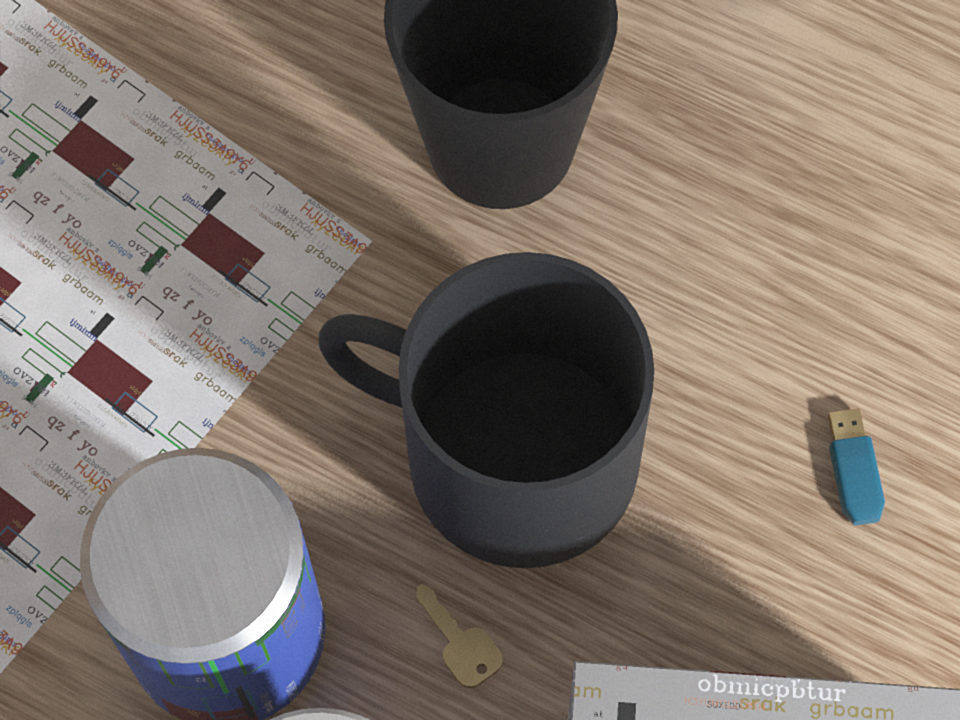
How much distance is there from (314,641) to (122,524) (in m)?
0.100

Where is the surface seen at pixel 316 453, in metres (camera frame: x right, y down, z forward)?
(-0.063, 0.036, 0.884)

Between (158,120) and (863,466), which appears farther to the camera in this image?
(158,120)

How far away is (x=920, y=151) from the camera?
0.928 m

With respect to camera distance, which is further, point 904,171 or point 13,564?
point 904,171

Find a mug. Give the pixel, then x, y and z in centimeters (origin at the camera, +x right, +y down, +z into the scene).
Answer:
(514,404), at (1.3, 1.7, 88.6)

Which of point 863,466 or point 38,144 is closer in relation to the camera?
point 863,466

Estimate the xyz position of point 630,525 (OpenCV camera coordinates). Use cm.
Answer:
(5.7, 6.3, 87.2)

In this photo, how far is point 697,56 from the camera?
94.4 cm

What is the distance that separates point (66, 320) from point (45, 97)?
10.0cm

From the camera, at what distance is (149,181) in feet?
3.039

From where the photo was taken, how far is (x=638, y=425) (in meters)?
0.786

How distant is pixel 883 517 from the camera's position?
0.872 m

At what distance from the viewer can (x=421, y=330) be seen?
0.810m

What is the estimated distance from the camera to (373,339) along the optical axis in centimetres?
81.3

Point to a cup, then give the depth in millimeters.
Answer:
[501, 78], 937 millimeters

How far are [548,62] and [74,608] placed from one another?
0.283m

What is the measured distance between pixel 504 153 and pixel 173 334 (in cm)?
15.4

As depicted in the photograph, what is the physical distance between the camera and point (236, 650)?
29.44 inches
